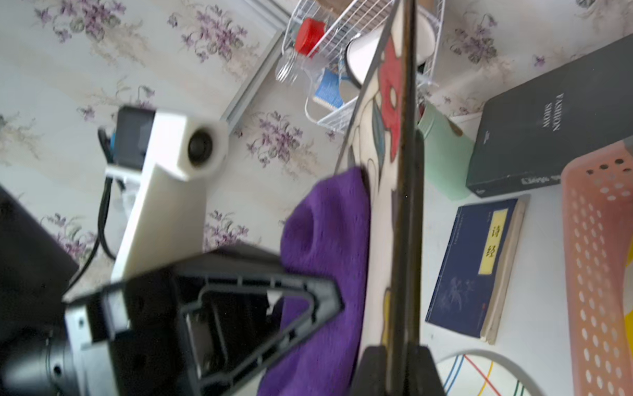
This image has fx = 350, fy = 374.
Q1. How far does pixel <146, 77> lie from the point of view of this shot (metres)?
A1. 0.719

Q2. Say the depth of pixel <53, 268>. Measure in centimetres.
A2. 22.7

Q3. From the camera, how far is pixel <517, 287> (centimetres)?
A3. 41.9

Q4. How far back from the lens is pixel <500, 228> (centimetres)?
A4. 46.5

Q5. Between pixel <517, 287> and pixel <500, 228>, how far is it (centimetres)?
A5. 8.2

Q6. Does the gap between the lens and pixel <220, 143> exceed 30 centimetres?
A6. Nope

